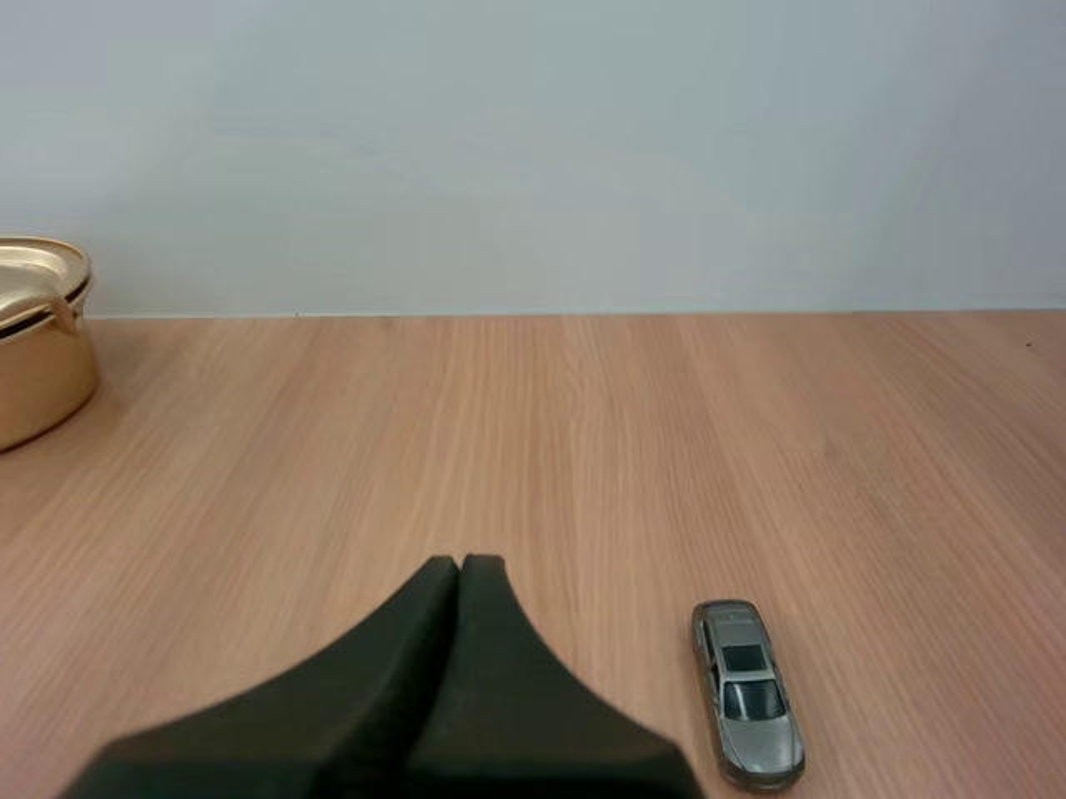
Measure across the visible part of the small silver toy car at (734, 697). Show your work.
True size: about 2.6 cm
Opposite edges: (707, 703), (783, 687)
Size in the image = sqrt((783 - 707)^2 + (703 - 687)^2) = 78 px
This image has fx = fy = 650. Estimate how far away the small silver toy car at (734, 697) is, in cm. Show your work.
Distance = focal length * true size / size in the image = 650 * 2.6 / 78 = 21.7 cm
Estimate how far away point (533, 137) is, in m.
0.41
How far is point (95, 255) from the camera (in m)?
0.46
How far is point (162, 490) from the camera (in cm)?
32.7
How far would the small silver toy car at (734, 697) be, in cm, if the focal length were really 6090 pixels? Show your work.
Distance = focal length * true size / size in the image = 6090 * 2.6 / 78 = 203.0 cm
